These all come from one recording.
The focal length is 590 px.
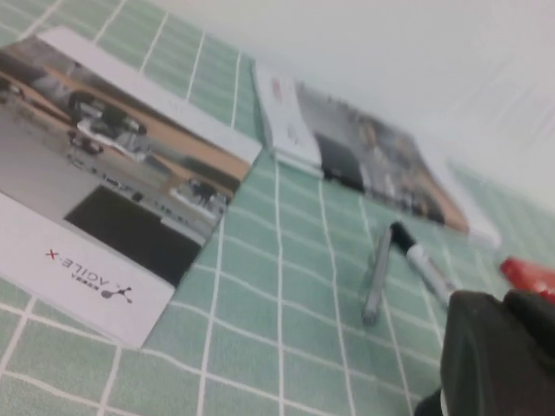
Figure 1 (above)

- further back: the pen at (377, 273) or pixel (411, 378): the pen at (377, 273)
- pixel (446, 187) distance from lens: 0.715 m
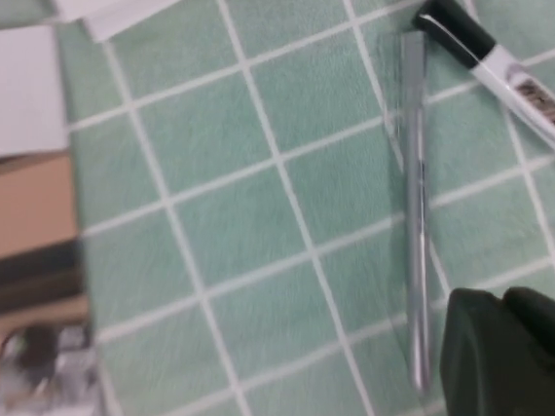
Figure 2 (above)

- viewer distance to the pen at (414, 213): 0.235 m
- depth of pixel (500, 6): 0.234 m
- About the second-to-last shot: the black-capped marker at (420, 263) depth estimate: 0.540 m
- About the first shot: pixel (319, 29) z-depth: 0.746 m
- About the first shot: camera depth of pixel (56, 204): 0.362 m
